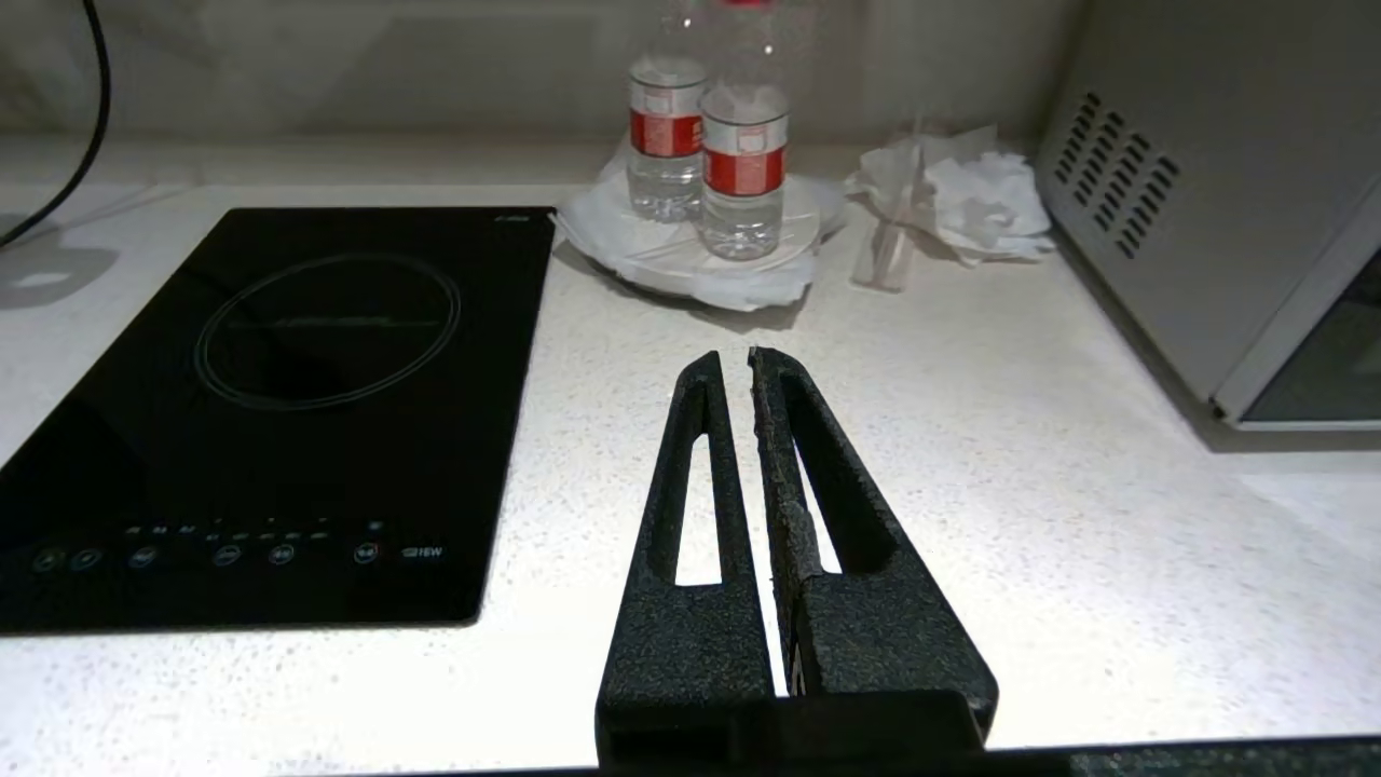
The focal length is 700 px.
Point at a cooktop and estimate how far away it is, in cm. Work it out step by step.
Pixel: (251, 484)
Edges: (45, 420), (516, 420)
Size in the image = 516 − 45 = 471 px
Physical size ≈ 31.6 cm
Distance = focal length × physical size / size in the image = 700 × 31.6 / 471 = 47.0 cm
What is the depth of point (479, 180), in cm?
69.7
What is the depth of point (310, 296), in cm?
56.5
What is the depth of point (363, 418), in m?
0.469
